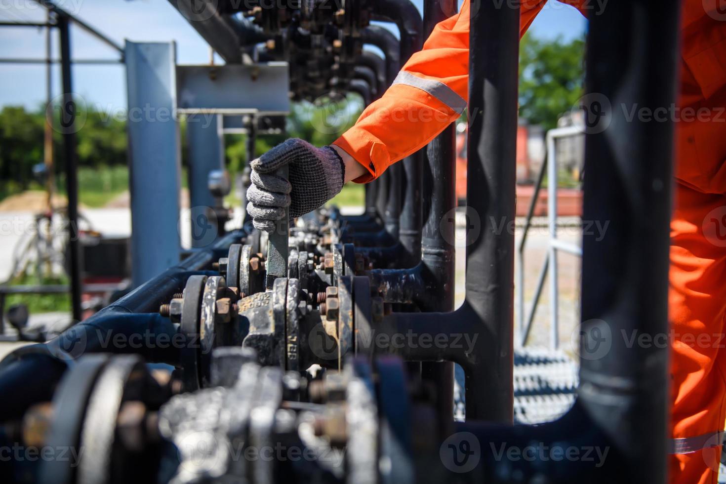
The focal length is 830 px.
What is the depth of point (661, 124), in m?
1.196
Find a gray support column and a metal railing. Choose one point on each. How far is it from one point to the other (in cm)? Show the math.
Gray support column: at (152, 158), depth ≈ 288.8 cm
Metal railing: at (552, 245), depth ≈ 346.0 cm
Difference across the image ≈ 155.6 cm
Depth difference = 346.0 - 288.8 = 57.2 cm
Straight-line distance = √(difference across the image² + depth difference²) = √(155.6² + 57.2²) = 165.8 cm
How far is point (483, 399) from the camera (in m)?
1.561
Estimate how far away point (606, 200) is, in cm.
121.4
